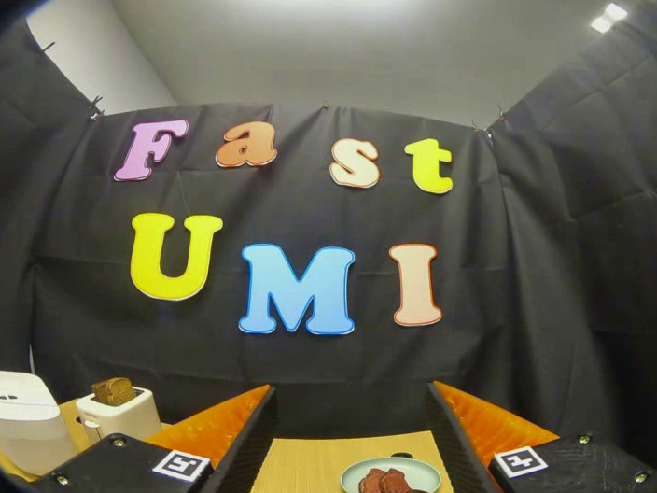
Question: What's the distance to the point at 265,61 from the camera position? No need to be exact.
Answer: 205 centimeters

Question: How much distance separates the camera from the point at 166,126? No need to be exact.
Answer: 101 centimeters

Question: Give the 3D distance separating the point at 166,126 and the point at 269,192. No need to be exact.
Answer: 58 centimeters

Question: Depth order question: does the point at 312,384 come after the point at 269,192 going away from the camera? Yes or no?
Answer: no

